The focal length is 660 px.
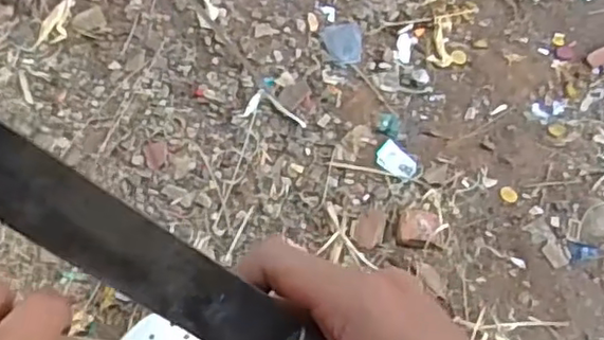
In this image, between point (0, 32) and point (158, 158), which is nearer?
point (158, 158)

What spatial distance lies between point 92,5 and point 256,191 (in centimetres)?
61.6

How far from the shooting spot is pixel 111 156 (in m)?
1.362

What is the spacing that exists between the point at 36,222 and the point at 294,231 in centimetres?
109.6

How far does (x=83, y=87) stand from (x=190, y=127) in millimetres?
261

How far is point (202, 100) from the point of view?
1.457m

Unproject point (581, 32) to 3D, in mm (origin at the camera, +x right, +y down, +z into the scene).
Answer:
(681, -333, 1665)

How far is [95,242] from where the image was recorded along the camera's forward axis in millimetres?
220

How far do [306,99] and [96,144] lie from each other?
18.00 inches

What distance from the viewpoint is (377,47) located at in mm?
1577

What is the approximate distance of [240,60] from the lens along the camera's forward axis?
1.533 metres

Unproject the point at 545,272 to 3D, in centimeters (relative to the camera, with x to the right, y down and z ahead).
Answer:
(47.8, 20.3, 130.5)

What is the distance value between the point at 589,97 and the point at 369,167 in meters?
0.570

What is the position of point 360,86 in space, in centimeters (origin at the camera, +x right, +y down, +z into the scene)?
(12.9, -18.4, 150.8)

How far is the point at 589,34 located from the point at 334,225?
84.8 centimetres

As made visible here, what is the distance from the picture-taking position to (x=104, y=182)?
134.2 cm

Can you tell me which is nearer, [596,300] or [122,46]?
[596,300]

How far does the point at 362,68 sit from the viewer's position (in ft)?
5.029

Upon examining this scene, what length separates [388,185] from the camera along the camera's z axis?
1378 millimetres

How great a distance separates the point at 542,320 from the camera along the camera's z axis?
49.29 inches
